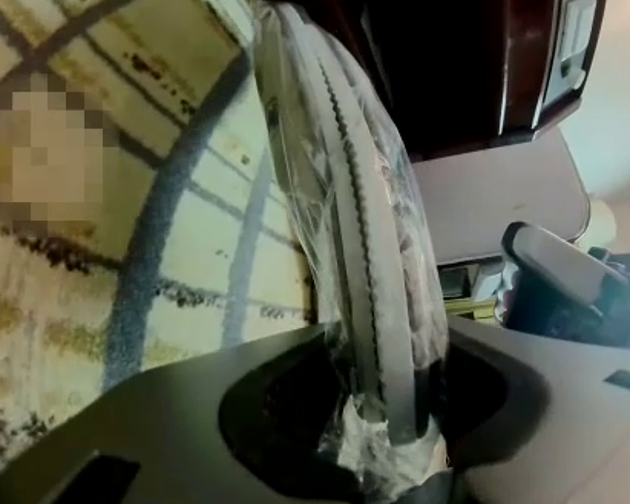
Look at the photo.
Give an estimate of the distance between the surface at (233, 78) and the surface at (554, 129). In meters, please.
Roughly 0.987 m in a straight line.
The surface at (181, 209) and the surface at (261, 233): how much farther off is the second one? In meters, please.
About 0.074 m further away.
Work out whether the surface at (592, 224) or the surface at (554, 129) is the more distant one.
The more distant is the surface at (592, 224).
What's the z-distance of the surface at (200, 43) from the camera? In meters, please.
About 0.169 m.
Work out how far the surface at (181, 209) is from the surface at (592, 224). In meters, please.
approx 2.298 m
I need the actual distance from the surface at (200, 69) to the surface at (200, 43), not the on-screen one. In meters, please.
About 0.030 m apart.
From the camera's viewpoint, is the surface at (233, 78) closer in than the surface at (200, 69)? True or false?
false
